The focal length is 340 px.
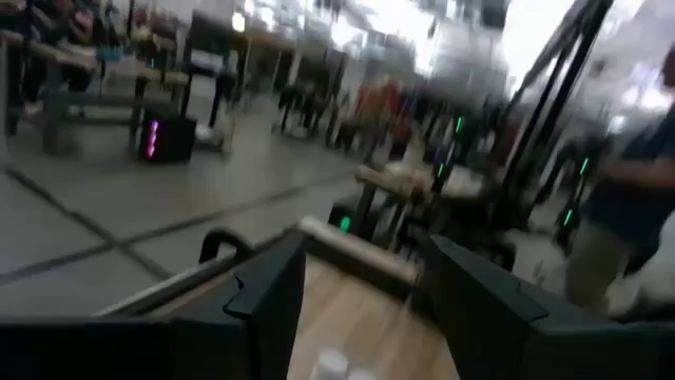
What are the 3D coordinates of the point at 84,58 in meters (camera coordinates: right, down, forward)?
(-2.162, -1.139, 2.865)

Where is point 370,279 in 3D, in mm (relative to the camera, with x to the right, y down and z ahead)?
(70, 193, 766)

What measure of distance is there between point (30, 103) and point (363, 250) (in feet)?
12.184

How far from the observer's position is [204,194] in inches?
120.95

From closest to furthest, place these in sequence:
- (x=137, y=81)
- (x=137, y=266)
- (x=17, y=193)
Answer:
(x=137, y=266)
(x=17, y=193)
(x=137, y=81)

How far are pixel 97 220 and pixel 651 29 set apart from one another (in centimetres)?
481.8

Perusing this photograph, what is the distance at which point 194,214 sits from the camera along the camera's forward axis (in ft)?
8.778

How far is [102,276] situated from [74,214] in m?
0.720

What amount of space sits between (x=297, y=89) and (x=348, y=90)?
0.810 m

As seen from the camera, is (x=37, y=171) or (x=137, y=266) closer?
(x=137, y=266)

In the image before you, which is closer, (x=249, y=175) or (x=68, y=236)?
(x=68, y=236)

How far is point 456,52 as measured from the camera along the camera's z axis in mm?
4610

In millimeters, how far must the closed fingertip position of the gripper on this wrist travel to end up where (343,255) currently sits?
707

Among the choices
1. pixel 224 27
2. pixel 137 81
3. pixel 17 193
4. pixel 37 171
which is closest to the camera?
pixel 17 193

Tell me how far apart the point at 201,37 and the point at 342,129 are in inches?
88.45

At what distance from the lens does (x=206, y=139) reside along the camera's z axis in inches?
167.88

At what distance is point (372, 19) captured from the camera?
4.880 m

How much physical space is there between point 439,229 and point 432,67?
469.6 centimetres

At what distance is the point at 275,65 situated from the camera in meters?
5.289

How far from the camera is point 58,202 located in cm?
229.3

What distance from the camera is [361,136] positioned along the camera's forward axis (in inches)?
203.65

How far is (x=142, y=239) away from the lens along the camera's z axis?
7.144 ft

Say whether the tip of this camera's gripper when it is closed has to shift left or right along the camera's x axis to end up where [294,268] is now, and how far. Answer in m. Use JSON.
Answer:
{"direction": "left", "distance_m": 0.021}

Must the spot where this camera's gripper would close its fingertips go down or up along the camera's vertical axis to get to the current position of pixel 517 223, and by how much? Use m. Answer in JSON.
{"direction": "down", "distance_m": 0.033}

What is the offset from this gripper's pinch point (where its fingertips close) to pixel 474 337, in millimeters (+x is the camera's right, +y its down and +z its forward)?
(20, 13, -33)

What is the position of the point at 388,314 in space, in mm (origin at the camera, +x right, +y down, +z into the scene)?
(96, 237, 668)

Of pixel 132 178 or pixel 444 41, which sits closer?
pixel 132 178
